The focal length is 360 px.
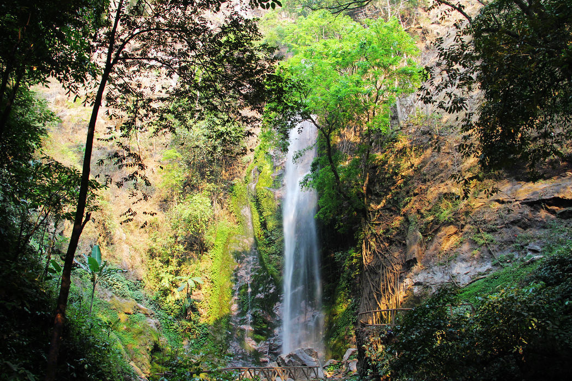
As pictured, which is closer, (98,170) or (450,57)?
(450,57)

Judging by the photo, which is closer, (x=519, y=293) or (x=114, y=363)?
(x=519, y=293)

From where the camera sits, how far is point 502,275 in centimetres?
847

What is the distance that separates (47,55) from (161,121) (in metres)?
2.05

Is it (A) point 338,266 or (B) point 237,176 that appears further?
(B) point 237,176

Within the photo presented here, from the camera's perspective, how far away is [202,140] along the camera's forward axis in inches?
778

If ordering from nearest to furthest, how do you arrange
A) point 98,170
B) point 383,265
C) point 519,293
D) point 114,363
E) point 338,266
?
point 519,293, point 114,363, point 383,265, point 338,266, point 98,170

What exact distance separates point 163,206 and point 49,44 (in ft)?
44.8

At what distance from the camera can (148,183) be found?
6.66 m

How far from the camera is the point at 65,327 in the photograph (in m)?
7.35

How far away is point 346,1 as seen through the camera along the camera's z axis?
23.6m

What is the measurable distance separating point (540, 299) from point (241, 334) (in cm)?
1375

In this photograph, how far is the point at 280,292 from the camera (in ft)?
58.1

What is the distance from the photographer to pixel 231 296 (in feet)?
57.1

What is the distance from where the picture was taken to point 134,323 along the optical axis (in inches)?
520

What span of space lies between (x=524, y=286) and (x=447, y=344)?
240 centimetres

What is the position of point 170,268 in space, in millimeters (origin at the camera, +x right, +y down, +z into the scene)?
(-5492, 3719, 17223)

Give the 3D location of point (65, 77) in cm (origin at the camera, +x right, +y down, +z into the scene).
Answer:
(-399, -206, 665)

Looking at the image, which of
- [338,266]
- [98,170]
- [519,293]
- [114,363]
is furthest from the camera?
[98,170]

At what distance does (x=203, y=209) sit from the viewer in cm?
1851

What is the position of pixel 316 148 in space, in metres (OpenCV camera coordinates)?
(1.63, -2.28, 19.26)

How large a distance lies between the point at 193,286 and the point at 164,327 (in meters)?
2.07

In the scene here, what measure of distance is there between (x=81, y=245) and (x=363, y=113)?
12908 millimetres
